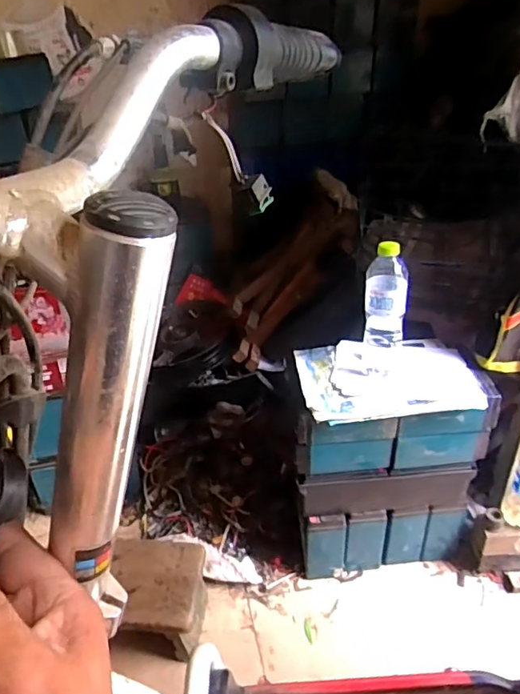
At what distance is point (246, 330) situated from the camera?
1239 mm

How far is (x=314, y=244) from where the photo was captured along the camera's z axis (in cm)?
116.9

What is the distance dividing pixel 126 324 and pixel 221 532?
1013mm

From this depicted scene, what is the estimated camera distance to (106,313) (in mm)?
207

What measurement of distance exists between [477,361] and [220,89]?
77.0cm

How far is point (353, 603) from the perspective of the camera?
1051 mm

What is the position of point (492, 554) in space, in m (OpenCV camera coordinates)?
(0.465, 0.415, 1.069)

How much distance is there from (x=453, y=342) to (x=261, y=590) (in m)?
0.618

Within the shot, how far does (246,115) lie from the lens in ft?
4.348

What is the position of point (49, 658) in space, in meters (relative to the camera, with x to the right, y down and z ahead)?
(-0.085, 0.125, 0.213)

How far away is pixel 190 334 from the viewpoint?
1.270 m

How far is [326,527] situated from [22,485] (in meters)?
0.851

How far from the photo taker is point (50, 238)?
0.197m

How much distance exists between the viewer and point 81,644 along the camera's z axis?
23.6 cm

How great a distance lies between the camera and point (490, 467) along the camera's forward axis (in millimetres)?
1119

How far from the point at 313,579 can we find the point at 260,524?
0.490ft

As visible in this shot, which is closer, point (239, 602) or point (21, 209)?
point (21, 209)

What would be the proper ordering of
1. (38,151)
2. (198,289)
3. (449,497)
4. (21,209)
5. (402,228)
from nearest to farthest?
(21,209)
(38,151)
(449,497)
(402,228)
(198,289)

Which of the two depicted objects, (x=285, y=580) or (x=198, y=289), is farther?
(x=198, y=289)

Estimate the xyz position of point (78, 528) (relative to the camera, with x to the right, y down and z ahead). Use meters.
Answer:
(-0.090, 0.091, 0.265)

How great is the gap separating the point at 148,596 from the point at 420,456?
52.3cm

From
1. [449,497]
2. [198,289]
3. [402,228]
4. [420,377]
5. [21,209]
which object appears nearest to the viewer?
[21,209]

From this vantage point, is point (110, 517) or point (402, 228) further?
point (402, 228)
